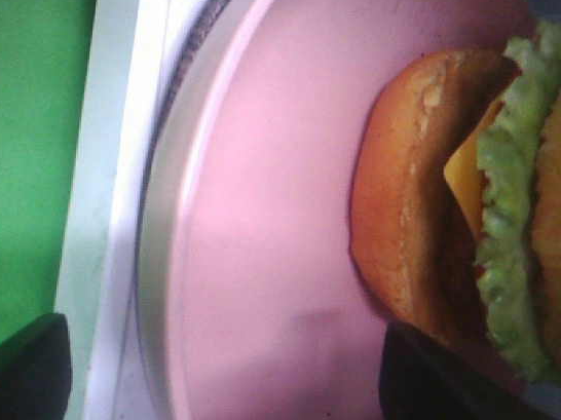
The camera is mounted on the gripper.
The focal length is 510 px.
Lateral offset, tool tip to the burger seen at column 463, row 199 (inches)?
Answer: Measured sideways from the fingers, the position of the burger seen at column 463, row 199 is 2.3 in to the right.
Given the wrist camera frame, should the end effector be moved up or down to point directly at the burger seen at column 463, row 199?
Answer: As shown by the wrist cam, the gripper reaches the burger seen at column 463, row 199 in aim by moving up.
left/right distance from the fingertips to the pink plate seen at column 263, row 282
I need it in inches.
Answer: The arm's lateral step to align the jaws with the pink plate seen at column 263, row 282 is 0.4 in to the right.
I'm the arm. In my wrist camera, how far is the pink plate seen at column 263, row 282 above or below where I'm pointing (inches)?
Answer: To line the gripper up with the pink plate seen at column 263, row 282 in its own frame, it must move 0.2 in up.
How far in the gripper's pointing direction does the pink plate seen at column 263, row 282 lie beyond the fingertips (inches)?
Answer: The fingertips would draw level with the pink plate seen at column 263, row 282 after a forward move of 1.0 in.
